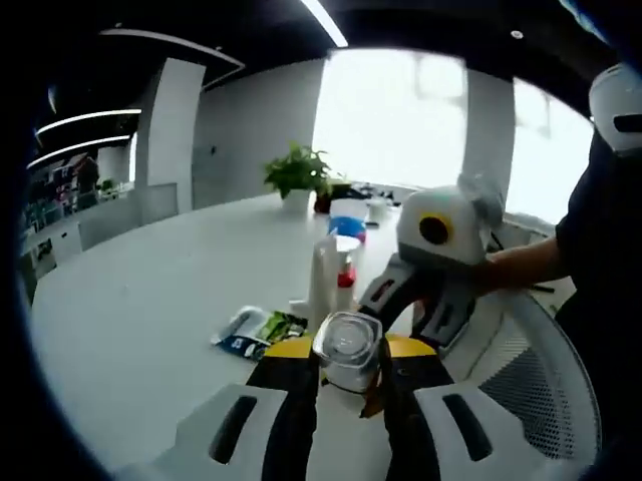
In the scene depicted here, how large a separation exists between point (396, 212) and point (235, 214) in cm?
95.3

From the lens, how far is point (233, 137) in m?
2.359

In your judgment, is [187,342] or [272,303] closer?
[187,342]

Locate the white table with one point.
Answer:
(140,331)

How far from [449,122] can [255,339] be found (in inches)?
98.34

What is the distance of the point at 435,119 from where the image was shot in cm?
184.7

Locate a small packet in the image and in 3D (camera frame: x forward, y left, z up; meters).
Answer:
(256, 331), at (0.297, 0.136, -0.132)

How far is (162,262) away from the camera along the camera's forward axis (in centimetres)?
43.9

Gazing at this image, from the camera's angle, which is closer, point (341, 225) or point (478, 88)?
point (341, 225)

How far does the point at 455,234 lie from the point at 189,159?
3.029 metres

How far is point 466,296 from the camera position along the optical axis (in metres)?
0.143

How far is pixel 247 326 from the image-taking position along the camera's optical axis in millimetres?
303

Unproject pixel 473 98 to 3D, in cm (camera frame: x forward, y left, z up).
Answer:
(159.2, -145.5, 164.7)

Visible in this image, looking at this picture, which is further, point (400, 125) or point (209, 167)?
point (209, 167)

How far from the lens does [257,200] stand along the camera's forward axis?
1.316 m

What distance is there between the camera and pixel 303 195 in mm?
999

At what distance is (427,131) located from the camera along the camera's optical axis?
1923mm

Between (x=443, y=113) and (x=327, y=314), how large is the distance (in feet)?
8.110

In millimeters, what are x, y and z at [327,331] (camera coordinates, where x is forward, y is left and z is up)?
(100, 8, -42)

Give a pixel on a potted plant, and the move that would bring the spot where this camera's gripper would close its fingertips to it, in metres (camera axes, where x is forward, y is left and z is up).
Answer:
(299,175), offset (0.827, 0.202, 0.385)
